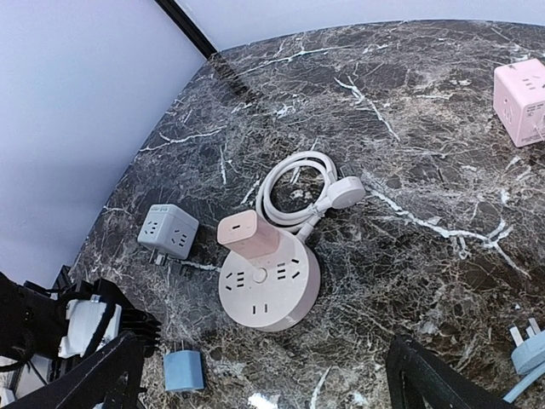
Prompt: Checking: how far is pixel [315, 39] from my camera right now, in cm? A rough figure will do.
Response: 50 centimeters.

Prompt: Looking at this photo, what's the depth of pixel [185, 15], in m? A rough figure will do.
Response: The camera is 0.69 meters from pixel [185, 15].

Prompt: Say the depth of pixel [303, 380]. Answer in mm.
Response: The depth is 226 millimeters.

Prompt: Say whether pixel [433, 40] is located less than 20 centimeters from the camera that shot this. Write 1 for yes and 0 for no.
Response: 0

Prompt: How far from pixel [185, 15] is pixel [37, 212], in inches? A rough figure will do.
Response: That's roughly 26 inches.

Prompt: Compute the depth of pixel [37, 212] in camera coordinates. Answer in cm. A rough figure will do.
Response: About 54 centimeters.

